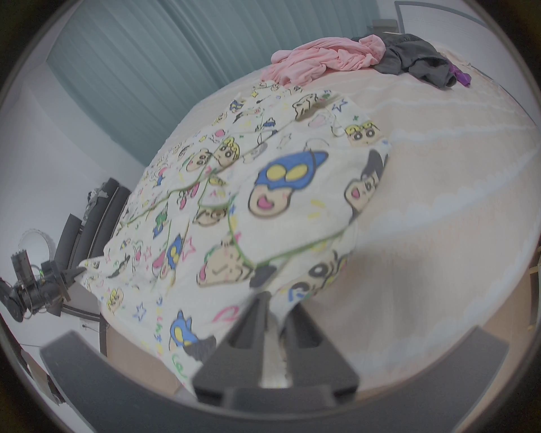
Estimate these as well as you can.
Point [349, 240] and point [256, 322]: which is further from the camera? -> point [349, 240]
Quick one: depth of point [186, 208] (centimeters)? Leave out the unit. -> 16.4
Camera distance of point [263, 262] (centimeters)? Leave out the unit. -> 8.0
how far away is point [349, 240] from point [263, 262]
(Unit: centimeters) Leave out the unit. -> 5.3
